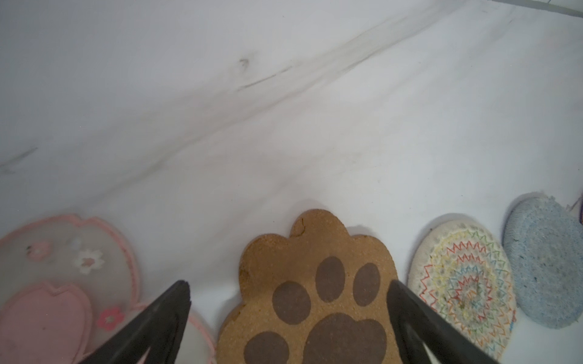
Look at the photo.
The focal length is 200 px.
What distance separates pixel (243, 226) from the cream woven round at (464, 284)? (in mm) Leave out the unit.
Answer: 169
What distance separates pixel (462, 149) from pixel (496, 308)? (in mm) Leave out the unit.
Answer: 120
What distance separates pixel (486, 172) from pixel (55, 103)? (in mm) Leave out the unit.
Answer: 309
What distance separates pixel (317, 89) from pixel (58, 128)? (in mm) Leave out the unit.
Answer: 149
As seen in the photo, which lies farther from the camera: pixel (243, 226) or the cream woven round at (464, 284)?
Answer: cream woven round at (464, 284)
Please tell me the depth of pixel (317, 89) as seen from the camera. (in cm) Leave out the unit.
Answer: 14.7
